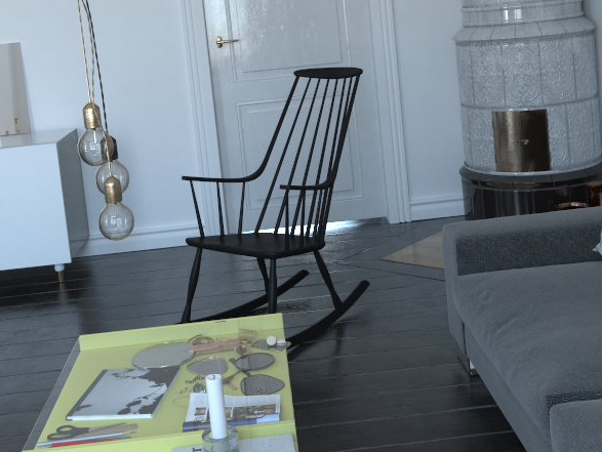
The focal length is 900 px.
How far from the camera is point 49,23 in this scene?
484 centimetres

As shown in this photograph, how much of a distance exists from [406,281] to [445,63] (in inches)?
57.9

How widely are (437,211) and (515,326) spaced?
265 cm

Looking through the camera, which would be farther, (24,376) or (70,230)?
(70,230)

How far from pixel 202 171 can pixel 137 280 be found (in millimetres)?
779

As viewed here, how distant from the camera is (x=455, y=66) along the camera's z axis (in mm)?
5041

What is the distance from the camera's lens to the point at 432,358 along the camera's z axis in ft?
11.0

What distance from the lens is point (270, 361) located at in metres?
10.3

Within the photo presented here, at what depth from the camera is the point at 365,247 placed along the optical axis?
15.7 ft

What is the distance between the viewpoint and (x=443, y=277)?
4.20 metres

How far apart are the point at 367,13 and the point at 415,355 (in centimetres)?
230

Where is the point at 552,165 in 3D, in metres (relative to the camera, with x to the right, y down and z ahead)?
(1.24, -0.30, 4.49)

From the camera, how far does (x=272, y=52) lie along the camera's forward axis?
5009 mm

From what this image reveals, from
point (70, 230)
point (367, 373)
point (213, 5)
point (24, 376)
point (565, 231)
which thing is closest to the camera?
point (565, 231)

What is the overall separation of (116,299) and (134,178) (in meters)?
0.96

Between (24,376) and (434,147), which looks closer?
(24,376)

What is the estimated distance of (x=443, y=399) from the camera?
9.91 ft

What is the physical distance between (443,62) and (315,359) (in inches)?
88.6

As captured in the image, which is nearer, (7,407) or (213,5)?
(7,407)

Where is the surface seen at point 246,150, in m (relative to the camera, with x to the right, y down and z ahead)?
(-0.31, -0.43, 5.14)

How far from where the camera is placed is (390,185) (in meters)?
5.15

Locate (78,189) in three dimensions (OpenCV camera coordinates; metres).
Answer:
(-2.32, -0.38, 9.40)

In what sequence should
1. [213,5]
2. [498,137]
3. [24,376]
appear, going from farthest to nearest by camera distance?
[213,5]
[498,137]
[24,376]
